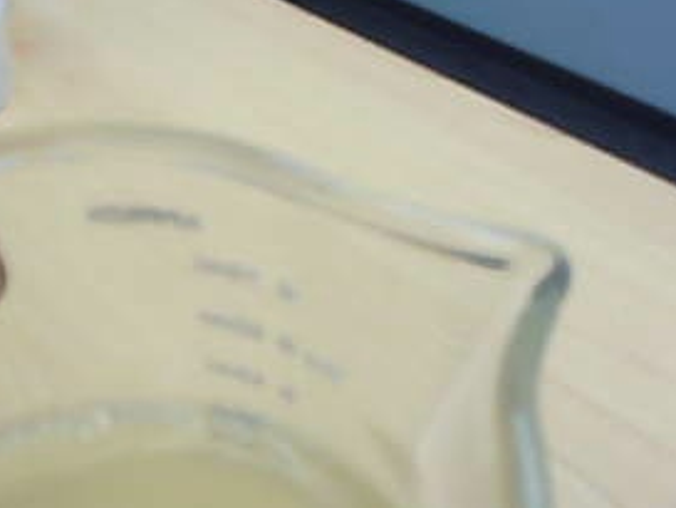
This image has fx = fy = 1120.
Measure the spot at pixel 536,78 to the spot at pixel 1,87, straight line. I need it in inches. 64.4 inches
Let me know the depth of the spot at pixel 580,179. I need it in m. 0.658 metres
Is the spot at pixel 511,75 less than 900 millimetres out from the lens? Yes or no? no
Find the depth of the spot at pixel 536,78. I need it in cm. 223.6 centimetres
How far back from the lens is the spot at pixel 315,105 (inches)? 28.9 inches
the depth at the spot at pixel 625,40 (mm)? 2012 millimetres
